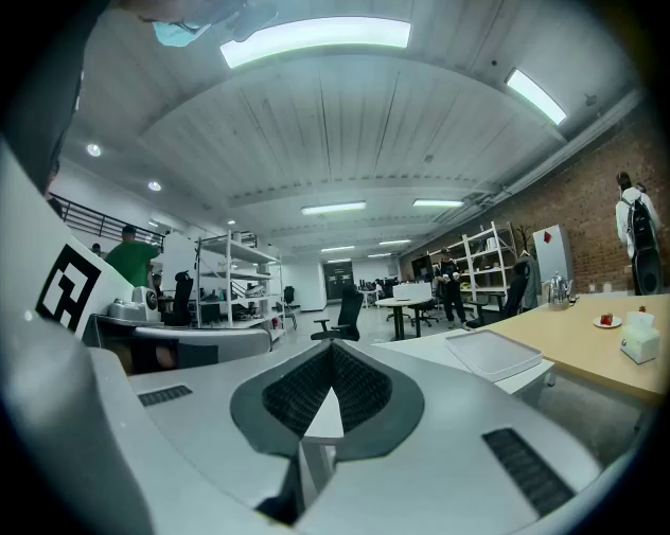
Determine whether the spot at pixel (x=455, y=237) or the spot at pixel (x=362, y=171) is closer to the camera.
spot at pixel (x=362, y=171)

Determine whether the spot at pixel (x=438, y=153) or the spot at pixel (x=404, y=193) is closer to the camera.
spot at pixel (x=438, y=153)

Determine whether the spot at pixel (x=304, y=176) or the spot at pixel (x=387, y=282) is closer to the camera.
spot at pixel (x=304, y=176)

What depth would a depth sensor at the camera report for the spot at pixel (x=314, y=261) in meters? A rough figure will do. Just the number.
6.2

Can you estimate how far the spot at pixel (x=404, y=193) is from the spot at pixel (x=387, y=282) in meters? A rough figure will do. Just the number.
2.9

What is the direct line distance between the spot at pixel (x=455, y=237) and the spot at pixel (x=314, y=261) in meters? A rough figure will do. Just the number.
5.0

